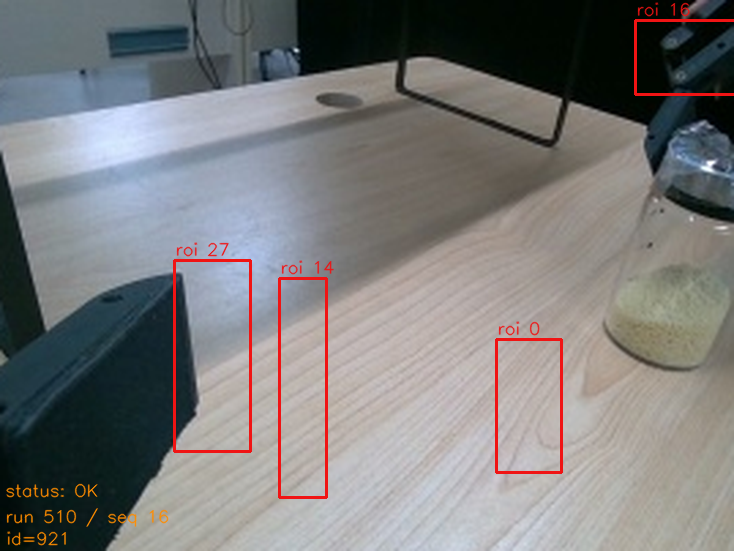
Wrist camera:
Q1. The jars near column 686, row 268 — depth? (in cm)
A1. 31.2

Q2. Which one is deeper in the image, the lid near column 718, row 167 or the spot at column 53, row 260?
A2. spot at column 53, row 260

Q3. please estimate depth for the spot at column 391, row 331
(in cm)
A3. 36.1

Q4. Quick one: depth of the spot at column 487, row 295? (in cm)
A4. 40.1

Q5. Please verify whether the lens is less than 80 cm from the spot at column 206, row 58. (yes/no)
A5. no

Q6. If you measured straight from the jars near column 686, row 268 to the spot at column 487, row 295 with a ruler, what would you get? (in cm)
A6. 12.9

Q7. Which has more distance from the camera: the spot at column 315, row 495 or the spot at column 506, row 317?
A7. spot at column 506, row 317

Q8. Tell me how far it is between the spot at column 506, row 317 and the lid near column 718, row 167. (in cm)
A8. 15.4

